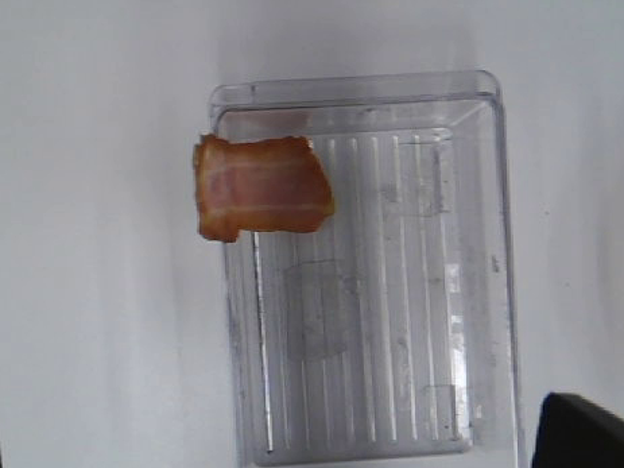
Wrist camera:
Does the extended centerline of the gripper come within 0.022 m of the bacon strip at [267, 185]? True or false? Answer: True
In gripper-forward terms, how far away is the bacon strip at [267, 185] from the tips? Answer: 235 mm
